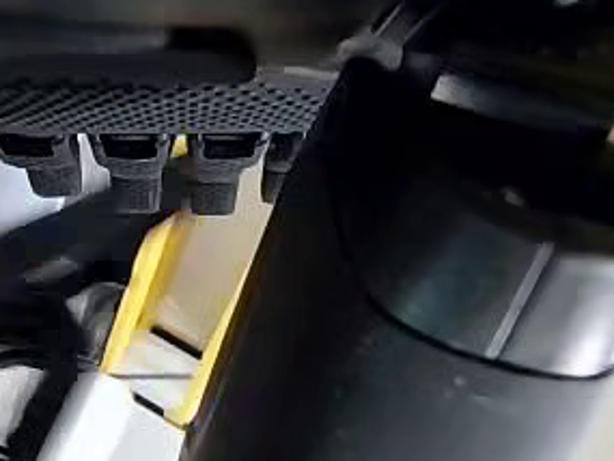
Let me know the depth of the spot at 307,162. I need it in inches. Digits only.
2.6
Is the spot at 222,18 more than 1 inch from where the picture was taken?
Yes.
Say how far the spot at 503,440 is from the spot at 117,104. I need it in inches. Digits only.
2.5
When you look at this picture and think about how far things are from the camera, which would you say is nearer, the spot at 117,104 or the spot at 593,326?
spot at 593,326
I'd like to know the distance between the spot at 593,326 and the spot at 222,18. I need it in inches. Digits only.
1.6
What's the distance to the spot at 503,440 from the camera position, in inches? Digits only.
2.6
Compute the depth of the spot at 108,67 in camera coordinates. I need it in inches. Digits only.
2.5
